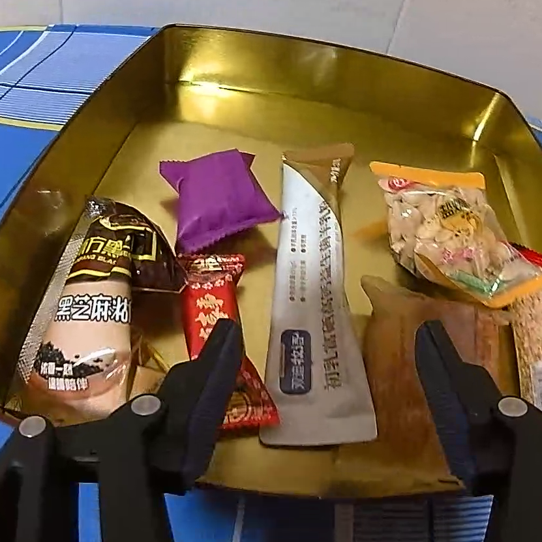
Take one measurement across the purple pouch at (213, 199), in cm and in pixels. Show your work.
Physical span ~ 4.5 cm
Edge pixels: (176, 208), (262, 188)
Apparent span = sqrt((262 - 176)**2 + (208 - 188)**2) = 88 px
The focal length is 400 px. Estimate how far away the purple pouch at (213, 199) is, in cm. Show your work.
Distance = focal length * physical span / apparent span = 400 * 4.5 / 88 = 20.5 cm
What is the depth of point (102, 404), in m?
0.115
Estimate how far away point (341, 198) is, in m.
0.244
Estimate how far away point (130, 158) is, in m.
0.230
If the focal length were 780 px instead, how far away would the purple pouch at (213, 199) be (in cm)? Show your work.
Distance = focal length * physical span / apparent span = 780 * 4.5 / 88 = 39.9 cm
